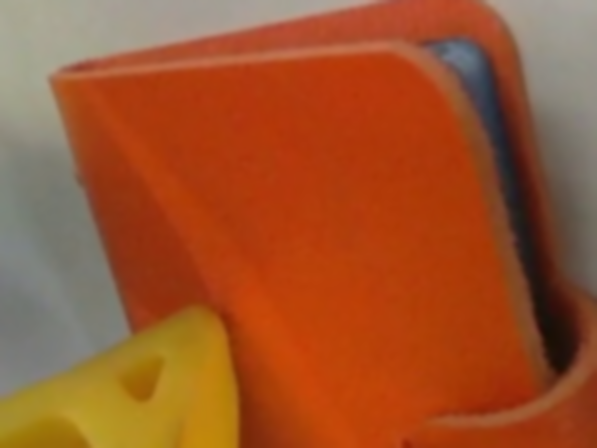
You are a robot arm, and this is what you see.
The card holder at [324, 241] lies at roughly 3.7 inches from the camera.
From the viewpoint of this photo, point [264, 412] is 4.6 inches away.
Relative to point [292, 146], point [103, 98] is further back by 0.9 inches.
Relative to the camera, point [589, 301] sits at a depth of 3.4 inches.
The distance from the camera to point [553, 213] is 3.4 inches.
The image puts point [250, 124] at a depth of 3.7 inches.
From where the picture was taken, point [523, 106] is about 3.3 inches away.
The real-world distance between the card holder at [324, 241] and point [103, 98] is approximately 1.5 inches.
